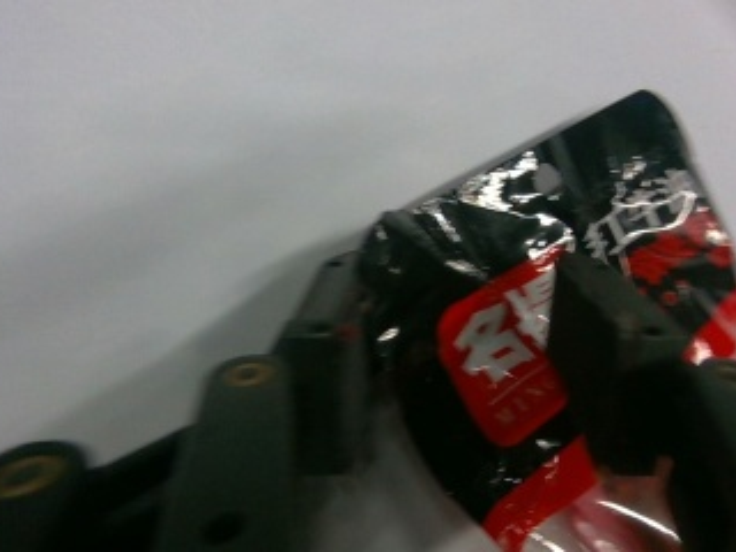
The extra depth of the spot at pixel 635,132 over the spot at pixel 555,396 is 3.5 cm.
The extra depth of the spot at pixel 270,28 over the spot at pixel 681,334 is 7.1 cm.
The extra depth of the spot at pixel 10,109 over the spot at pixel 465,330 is 2.4 cm.
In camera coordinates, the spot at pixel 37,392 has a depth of 9.5 cm.
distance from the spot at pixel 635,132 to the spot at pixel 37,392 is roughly 14.4 cm
